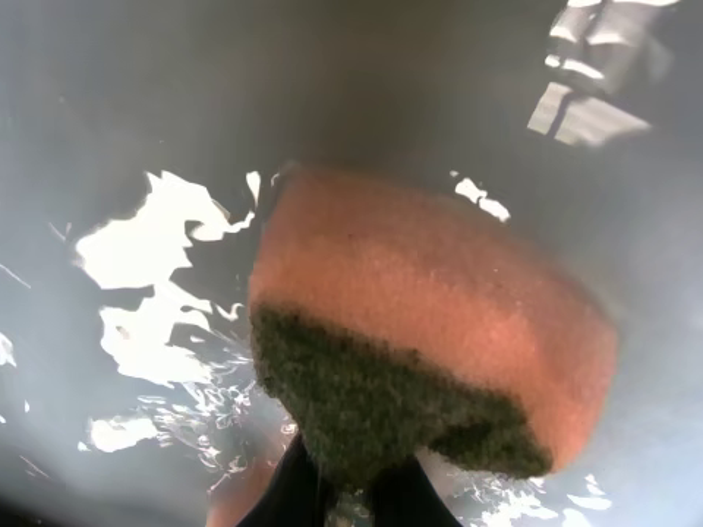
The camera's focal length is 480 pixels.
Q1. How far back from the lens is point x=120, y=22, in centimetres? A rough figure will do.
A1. Around 6 centimetres

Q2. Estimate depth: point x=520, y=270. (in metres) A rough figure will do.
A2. Around 0.07 metres

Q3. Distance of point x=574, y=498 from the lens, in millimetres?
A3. Around 96 millimetres

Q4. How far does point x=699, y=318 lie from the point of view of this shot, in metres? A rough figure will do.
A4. Around 0.07 metres

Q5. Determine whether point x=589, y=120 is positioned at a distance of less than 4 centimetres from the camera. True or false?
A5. False

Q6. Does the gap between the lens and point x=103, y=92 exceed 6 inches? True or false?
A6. False

